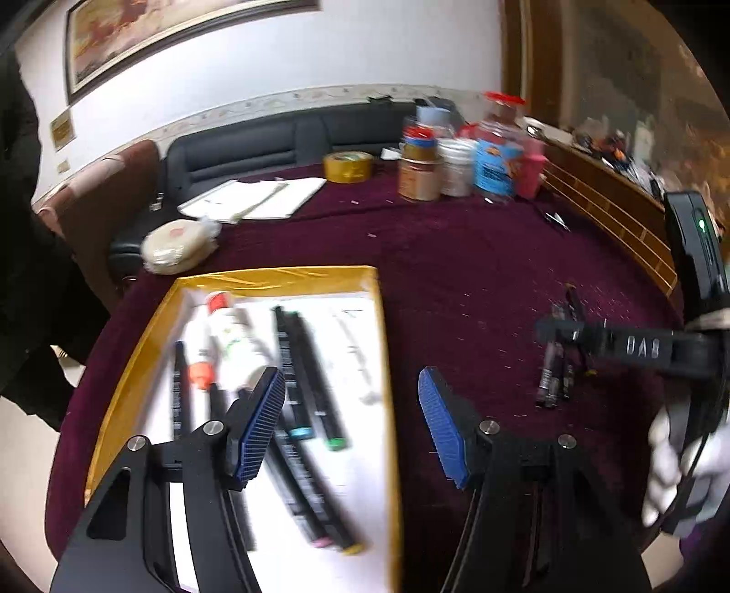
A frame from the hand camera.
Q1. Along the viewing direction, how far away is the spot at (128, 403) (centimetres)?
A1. Roughly 18.2 cm.

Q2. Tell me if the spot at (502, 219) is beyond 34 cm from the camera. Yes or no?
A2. Yes

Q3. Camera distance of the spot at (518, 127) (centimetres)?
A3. 39.6 cm, roughly.

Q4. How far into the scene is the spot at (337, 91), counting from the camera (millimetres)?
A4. Estimated at 1331 mm.

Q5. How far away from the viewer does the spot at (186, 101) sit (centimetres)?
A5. The camera is 119.1 cm from the spot at (186, 101).

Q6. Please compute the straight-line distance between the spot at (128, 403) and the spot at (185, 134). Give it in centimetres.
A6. Around 182.5 cm, point to point.

